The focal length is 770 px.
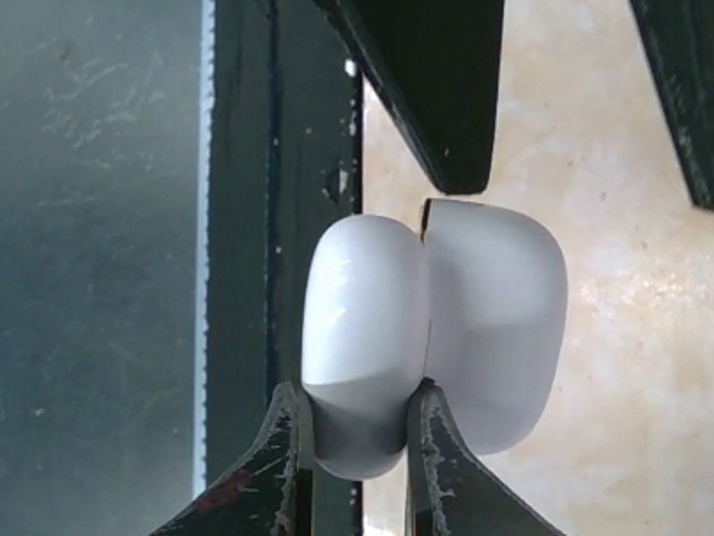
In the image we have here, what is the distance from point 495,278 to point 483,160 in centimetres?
4.0

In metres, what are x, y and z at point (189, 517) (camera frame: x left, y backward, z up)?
(0.018, -0.084, -0.028)

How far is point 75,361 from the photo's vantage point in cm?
57.2

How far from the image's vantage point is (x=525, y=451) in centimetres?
34.0

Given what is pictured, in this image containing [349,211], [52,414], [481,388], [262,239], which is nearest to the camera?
[481,388]

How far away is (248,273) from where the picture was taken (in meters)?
0.460

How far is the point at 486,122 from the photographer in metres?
0.171

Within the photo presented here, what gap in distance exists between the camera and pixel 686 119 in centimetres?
10.9

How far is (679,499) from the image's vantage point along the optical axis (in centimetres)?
29.5

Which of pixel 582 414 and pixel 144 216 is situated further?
pixel 144 216

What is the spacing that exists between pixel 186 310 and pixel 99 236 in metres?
0.116

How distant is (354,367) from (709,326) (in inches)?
8.51

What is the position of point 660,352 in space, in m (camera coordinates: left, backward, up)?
(-0.124, -0.306, -0.035)

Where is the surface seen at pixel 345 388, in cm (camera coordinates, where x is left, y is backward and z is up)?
(0.2, -13.1, -2.1)

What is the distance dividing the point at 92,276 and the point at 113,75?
0.148 m

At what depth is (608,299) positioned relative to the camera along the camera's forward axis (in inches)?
12.70

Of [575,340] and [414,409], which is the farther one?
[575,340]

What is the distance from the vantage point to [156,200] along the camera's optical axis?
52.5 cm

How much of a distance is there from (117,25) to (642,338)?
1.469 feet

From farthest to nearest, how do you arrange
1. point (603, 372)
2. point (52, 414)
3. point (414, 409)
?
point (52, 414) > point (603, 372) > point (414, 409)

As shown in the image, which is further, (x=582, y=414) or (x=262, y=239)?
(x=262, y=239)

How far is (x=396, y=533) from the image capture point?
80mm

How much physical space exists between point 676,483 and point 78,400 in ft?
1.394
